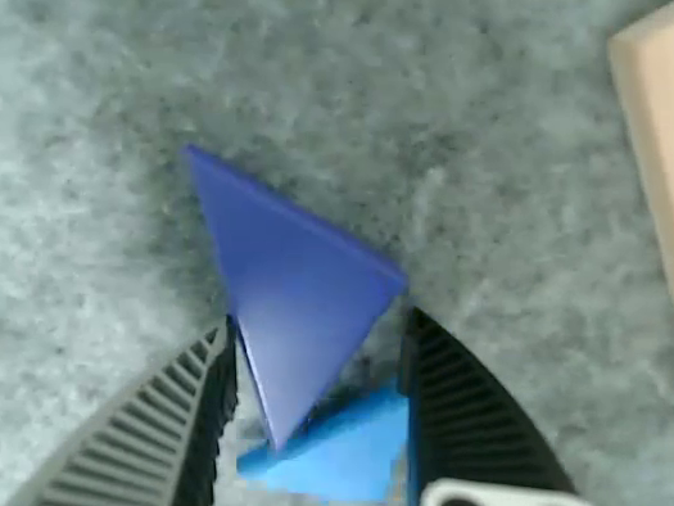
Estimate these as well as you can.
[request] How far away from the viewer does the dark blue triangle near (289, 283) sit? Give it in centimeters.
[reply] 11.2
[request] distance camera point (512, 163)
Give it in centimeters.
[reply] 11.6
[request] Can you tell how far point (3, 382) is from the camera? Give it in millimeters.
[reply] 123
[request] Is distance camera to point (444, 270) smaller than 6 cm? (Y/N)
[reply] N
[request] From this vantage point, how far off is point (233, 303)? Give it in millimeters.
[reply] 113
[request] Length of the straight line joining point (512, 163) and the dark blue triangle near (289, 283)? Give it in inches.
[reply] 1.9
